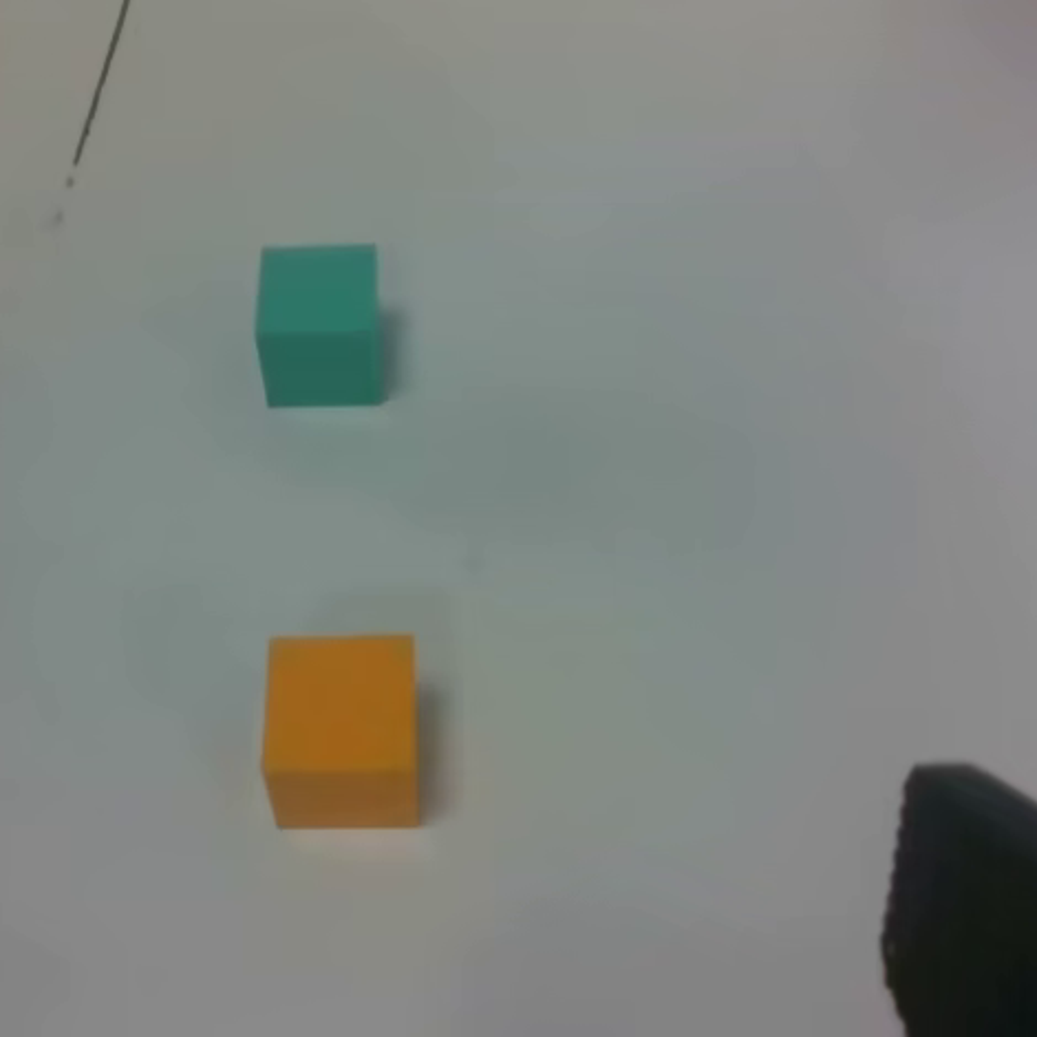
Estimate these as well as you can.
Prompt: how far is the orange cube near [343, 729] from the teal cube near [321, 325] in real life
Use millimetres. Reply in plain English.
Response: Roughly 151 millimeters.

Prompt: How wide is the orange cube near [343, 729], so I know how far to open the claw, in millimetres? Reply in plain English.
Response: That'd be about 41 millimeters.

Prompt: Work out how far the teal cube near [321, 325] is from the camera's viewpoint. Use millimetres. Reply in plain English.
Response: I'd say 441 millimeters.

